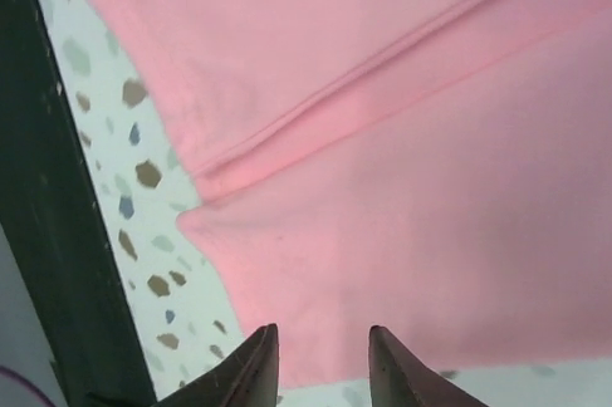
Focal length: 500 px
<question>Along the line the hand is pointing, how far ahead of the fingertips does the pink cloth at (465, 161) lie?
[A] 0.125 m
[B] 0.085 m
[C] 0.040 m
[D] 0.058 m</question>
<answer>D</answer>
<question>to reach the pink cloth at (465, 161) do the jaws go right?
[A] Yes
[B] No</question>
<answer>A</answer>
